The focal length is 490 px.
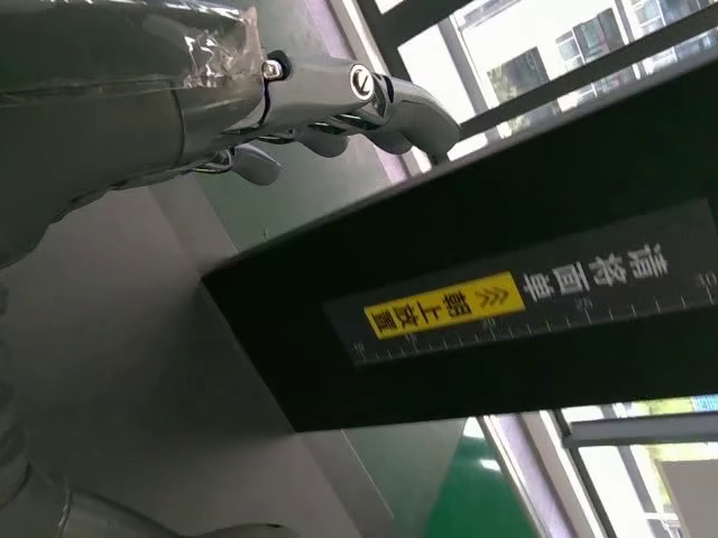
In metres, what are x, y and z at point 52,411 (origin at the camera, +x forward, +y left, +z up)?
(0.247, 0.163, -0.076)

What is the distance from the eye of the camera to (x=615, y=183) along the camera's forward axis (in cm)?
19.3

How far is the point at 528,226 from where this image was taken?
218 millimetres

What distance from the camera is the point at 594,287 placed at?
0.710 feet

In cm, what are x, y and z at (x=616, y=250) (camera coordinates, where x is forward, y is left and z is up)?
(20.4, -10.6, 0.8)

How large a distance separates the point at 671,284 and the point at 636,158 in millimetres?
54

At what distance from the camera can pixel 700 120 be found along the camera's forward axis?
17.2 centimetres

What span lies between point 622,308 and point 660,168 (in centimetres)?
6.3

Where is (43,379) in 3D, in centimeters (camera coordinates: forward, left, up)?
(24.6, 16.8, -5.9)

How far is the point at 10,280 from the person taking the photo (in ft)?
0.796

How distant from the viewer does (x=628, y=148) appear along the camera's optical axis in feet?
0.610

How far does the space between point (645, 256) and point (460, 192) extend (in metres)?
0.079

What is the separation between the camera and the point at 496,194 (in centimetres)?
21.8

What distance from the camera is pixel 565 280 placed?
221 mm

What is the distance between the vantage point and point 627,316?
0.215 m

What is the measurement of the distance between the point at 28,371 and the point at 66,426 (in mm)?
36
